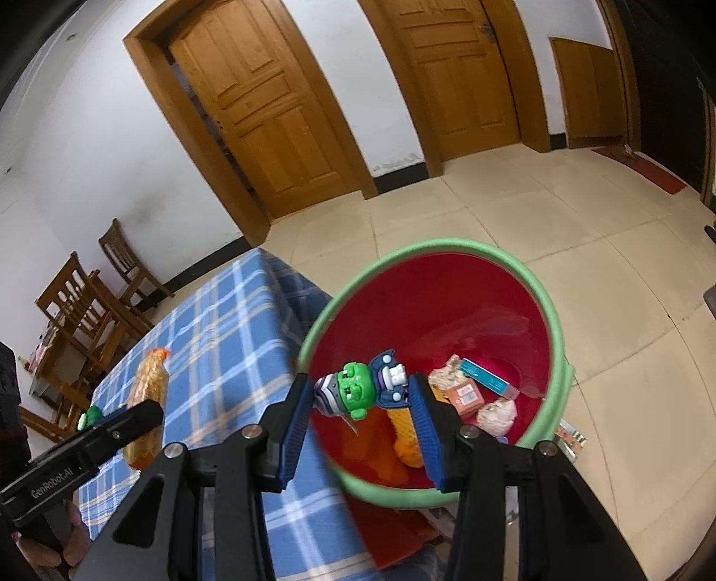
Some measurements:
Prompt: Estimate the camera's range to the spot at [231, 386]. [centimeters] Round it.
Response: The spot at [231, 386] sits about 24 centimeters away.

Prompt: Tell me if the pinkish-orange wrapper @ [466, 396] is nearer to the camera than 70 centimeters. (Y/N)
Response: Y.

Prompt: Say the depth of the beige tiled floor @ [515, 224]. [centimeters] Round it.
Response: I'd estimate 103 centimeters.

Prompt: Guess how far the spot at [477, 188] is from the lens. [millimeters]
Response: Close to 1318 millimeters.

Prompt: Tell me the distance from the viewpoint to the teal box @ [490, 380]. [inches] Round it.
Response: Looks like 13 inches.

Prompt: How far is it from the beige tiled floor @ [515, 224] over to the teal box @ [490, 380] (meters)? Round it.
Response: Estimated: 0.99 meters.

